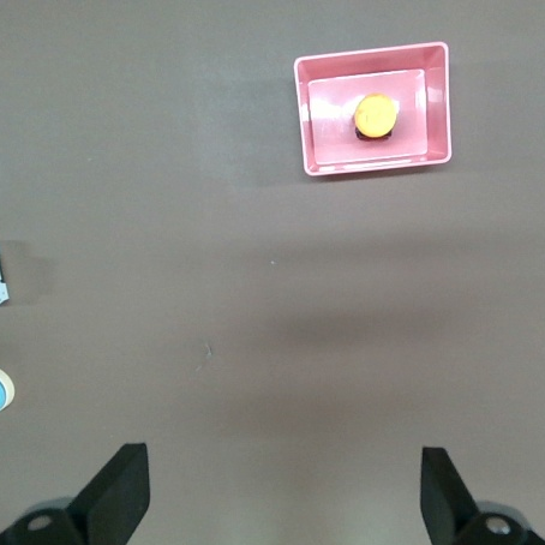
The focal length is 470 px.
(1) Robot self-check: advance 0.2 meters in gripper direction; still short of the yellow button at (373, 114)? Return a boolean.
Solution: True
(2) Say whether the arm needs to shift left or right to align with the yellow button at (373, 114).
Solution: Right.
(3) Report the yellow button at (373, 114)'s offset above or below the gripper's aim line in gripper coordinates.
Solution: Up by 0.190 meters.
